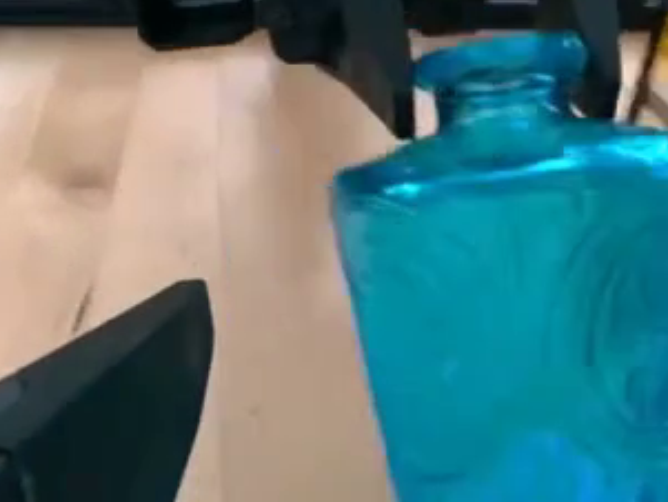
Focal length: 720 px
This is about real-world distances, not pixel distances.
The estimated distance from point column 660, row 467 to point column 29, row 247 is twenty-seven centimetres.
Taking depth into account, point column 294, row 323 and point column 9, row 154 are nineteen centimetres apart.
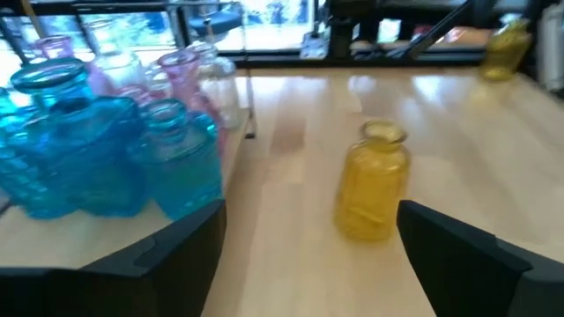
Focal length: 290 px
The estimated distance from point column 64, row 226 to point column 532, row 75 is seventy-six centimetres.
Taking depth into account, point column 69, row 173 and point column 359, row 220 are twenty-four centimetres apart.
